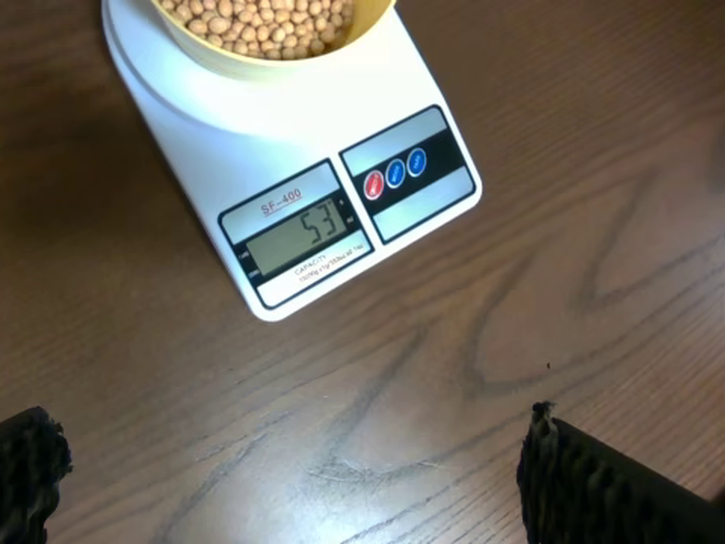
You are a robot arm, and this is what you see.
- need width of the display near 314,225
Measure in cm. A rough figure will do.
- About 2 centimetres.
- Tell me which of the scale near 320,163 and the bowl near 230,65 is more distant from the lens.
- The scale.
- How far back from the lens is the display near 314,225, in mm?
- About 255 millimetres.
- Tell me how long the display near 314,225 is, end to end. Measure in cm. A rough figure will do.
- About 5 centimetres.
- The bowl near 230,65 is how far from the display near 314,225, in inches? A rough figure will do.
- About 4 inches.
